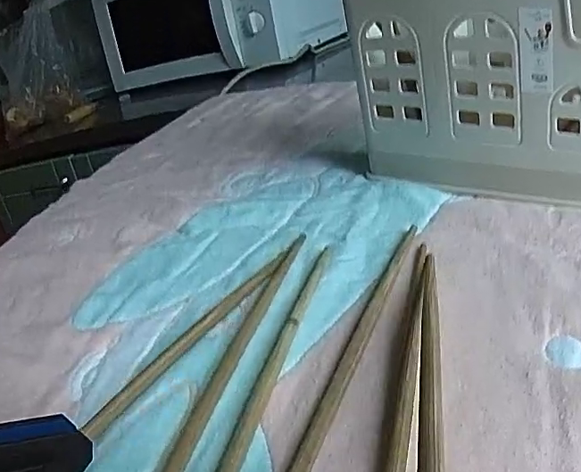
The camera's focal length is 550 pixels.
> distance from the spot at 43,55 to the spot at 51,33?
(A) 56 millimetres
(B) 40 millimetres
(A) 56 millimetres
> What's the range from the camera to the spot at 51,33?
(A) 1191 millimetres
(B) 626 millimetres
(A) 1191 millimetres
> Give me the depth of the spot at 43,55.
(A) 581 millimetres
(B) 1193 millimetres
(B) 1193 millimetres
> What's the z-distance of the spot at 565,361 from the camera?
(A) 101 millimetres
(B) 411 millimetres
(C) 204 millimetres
(C) 204 millimetres
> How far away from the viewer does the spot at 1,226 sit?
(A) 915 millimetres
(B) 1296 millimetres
(B) 1296 millimetres
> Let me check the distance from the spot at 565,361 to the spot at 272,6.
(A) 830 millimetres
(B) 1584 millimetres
(A) 830 millimetres
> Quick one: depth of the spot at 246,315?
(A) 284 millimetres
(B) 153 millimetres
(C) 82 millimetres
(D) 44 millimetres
(A) 284 millimetres
